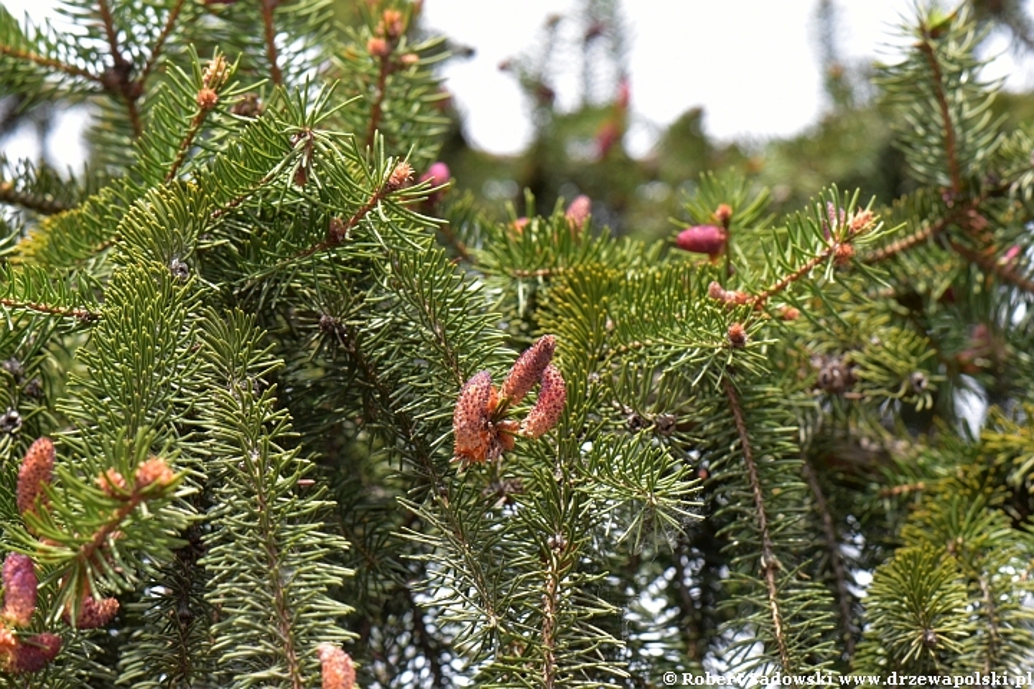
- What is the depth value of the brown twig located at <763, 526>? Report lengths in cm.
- 46.2 cm.
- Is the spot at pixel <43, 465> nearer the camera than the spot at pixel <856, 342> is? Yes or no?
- Yes.
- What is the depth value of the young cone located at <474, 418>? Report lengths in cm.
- 39.6 cm.
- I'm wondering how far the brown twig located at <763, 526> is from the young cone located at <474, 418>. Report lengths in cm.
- 11.5 cm.
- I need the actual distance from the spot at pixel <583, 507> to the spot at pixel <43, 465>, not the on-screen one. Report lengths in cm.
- 14.1 cm.
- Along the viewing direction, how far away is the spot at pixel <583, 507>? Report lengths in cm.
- 41.0 cm.
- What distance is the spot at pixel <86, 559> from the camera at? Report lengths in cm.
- 35.0 cm.
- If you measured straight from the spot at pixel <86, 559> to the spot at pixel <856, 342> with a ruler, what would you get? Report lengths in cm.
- 30.7 cm.
